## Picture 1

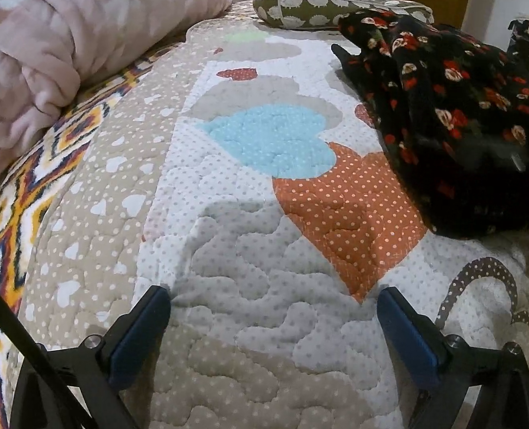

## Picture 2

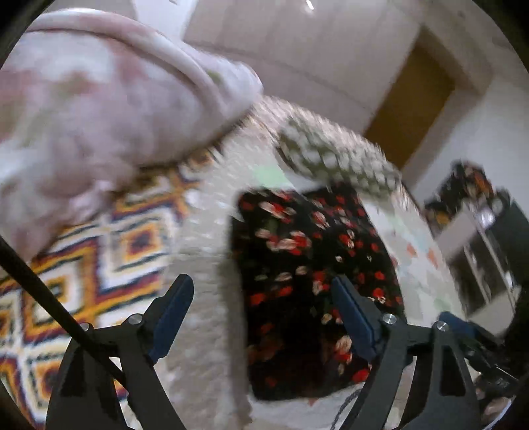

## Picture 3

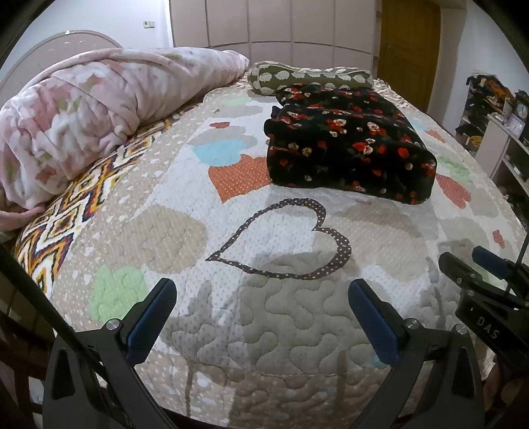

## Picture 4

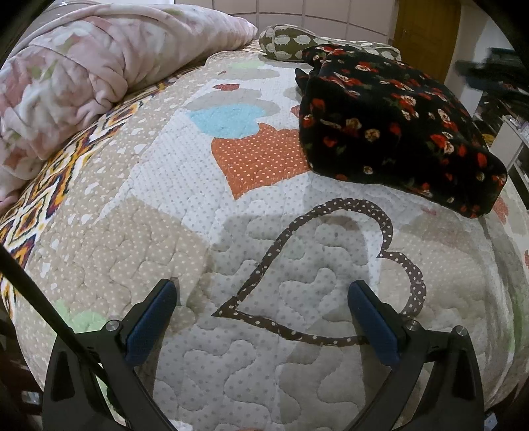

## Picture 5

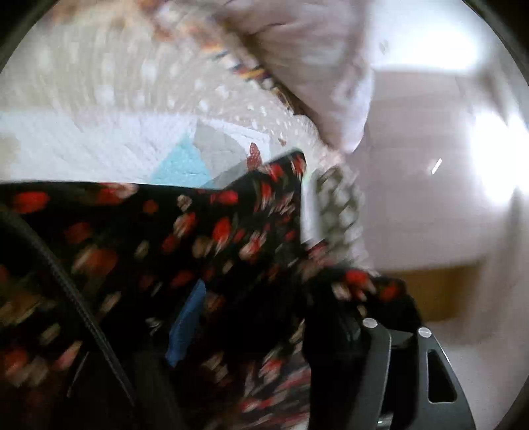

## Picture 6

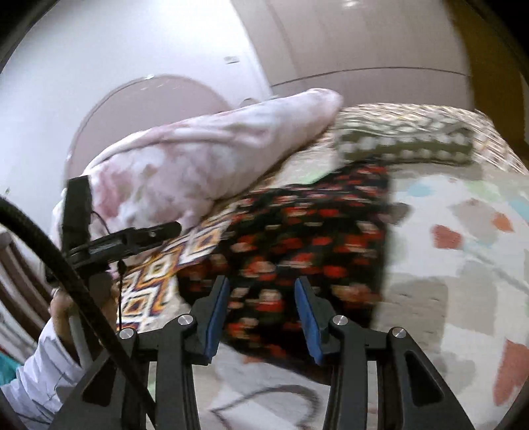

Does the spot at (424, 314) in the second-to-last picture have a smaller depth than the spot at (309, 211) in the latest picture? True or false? false
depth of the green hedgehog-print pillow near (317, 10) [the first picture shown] 32.9 cm
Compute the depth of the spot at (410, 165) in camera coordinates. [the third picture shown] 18.1 cm
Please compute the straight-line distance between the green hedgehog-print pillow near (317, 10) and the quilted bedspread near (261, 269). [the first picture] 46.8 cm
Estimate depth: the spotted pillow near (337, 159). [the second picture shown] 47.8 cm
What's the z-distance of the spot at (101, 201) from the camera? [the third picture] 25.5 cm
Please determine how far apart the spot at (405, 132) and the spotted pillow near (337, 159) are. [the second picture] 290.4 cm
